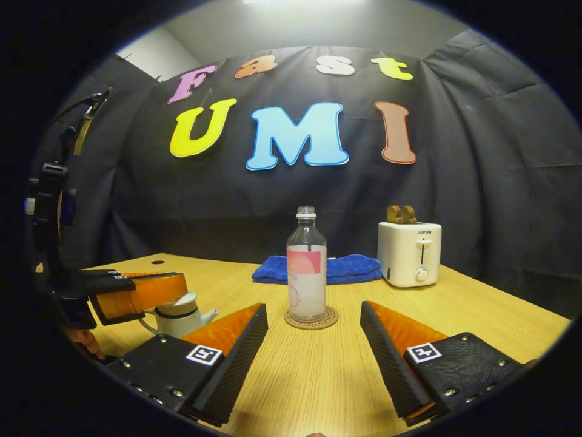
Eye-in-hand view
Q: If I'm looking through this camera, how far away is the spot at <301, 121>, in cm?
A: 64.8 cm
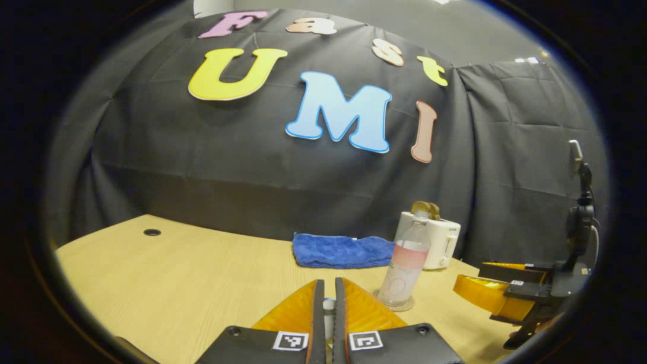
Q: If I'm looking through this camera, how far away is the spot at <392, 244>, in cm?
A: 59.2 cm
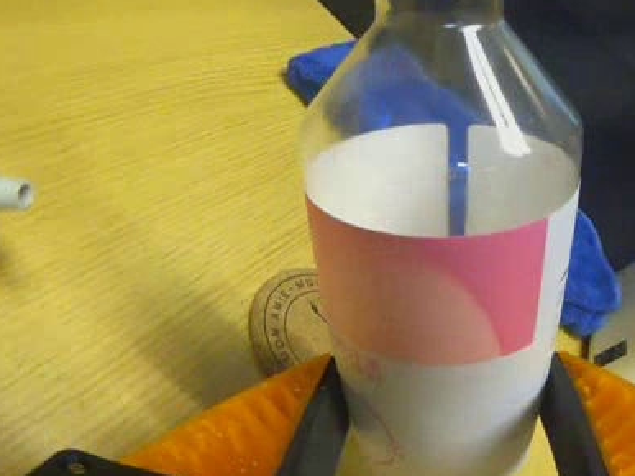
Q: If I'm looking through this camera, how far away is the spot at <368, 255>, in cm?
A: 9.9 cm
